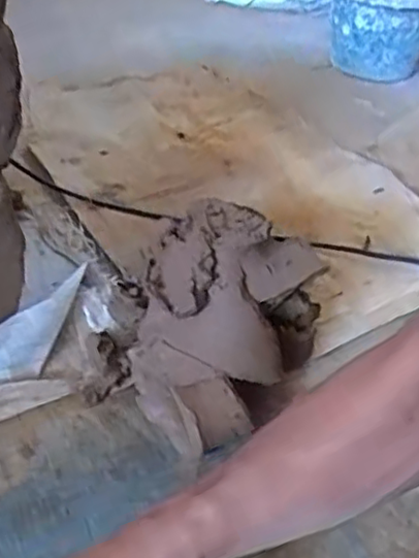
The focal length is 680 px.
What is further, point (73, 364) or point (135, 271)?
point (135, 271)

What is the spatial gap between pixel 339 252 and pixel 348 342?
0.508ft

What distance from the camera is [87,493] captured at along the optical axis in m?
0.538

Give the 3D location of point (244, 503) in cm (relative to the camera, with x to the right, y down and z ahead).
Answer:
(1.9, 12.2, 36.2)

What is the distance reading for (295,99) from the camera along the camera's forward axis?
3.873 ft

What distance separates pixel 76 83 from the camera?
1.109 m

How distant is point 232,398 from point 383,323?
0.240 meters

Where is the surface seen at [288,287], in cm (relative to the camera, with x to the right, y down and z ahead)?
(7.0, 0.8, 60.8)

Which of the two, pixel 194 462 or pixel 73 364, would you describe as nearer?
pixel 194 462

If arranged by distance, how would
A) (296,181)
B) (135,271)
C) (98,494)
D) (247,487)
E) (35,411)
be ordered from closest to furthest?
(247,487) → (98,494) → (35,411) → (135,271) → (296,181)

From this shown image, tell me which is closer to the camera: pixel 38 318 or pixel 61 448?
pixel 61 448

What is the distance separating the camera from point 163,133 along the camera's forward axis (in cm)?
102.1

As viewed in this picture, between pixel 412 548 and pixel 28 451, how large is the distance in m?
0.321

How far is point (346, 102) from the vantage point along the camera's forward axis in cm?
120.2

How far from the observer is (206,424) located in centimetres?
56.9

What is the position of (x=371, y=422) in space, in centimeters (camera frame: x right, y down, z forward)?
(9.1, 8.1, 38.2)

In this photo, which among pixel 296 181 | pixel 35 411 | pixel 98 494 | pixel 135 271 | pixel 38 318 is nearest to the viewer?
pixel 98 494

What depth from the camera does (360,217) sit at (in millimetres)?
897

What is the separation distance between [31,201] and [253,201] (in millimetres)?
281

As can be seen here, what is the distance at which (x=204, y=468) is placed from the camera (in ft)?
1.847

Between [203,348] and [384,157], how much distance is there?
0.589 m

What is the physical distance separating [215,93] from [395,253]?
0.451m

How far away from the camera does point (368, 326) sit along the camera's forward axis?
0.732m
